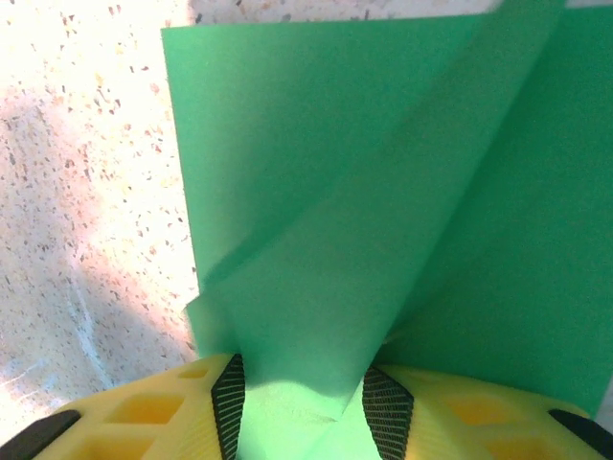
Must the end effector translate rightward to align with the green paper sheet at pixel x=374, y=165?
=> Yes
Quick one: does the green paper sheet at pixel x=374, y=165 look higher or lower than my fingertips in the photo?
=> Higher
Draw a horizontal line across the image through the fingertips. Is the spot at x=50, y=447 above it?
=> No
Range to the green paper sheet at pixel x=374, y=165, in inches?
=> ~2.7 inches
